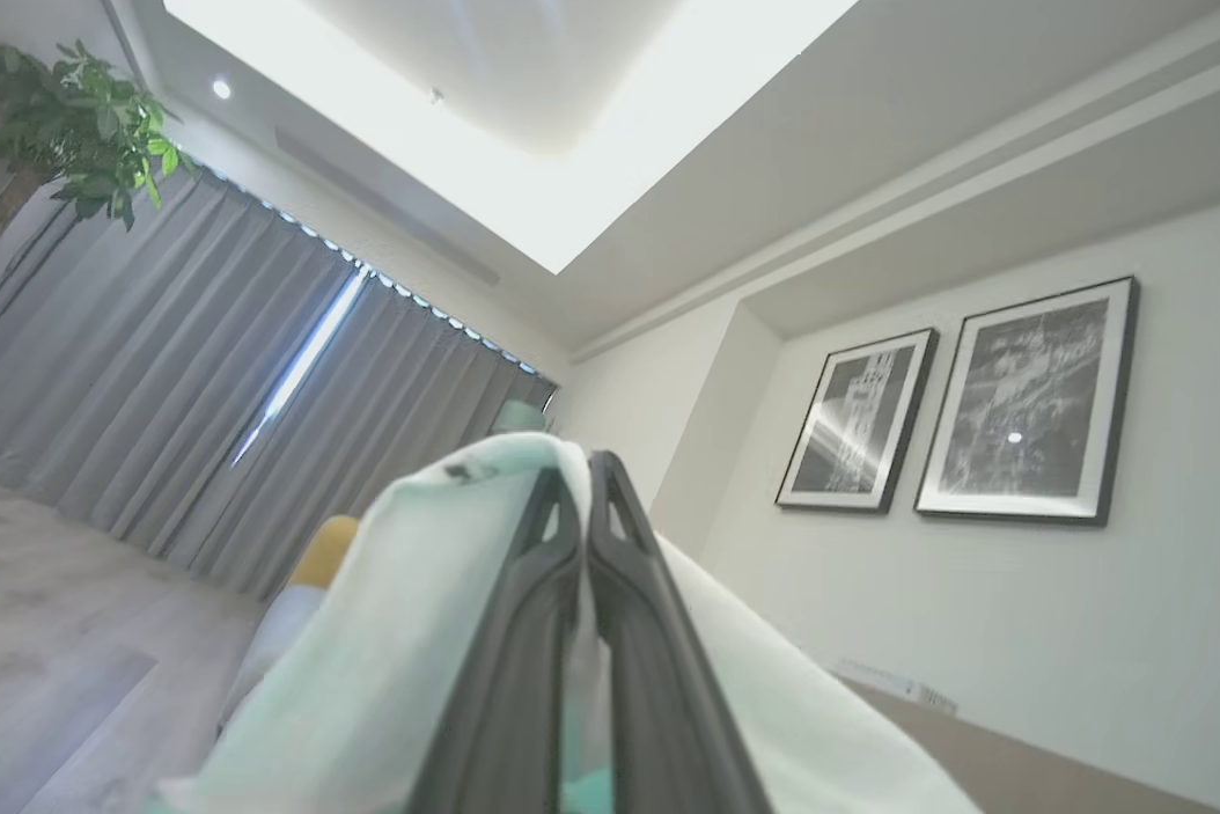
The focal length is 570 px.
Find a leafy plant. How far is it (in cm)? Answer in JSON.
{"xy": [76, 134], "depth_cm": 227.6}
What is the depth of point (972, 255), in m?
1.650
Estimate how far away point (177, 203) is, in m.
3.169
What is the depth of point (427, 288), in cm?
366.4
